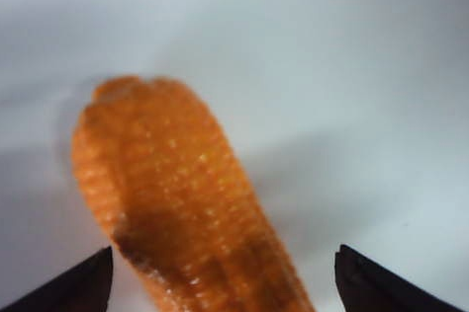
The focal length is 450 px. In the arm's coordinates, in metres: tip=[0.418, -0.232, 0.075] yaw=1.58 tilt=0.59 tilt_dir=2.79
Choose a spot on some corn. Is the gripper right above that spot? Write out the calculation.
Corn: pixel (199, 251)
Spot straight below the gripper: (224, 262)
Error right in the picture ≈ -0.007 m
Error up in the picture ≈ 0.003 m
Picture right, in the arm's axes = (cos(yaw), sin(yaw)) = (cos(1.58), sin(1.58)) = (-0.009, 1.000)
Picture up, in the arm's axes = (-sin(yaw), cos(yaw)) = (-1.000, -0.009)
Move = error right · picture right + error up · picture up = -0.007 · (-0.009, 1.000) + 0.003 · (-1.000, -0.009) = (-0.003, -0.007) m
Goal = tip + move = (0.418, -0.232) + (-0.003, -0.007) = (0.415, -0.239) m
Length of the move = √((-0.003)² + (-0.007)²) = 0.008 m
Lined up (within 0.02 m)? 0.008 < 0.02, so yes
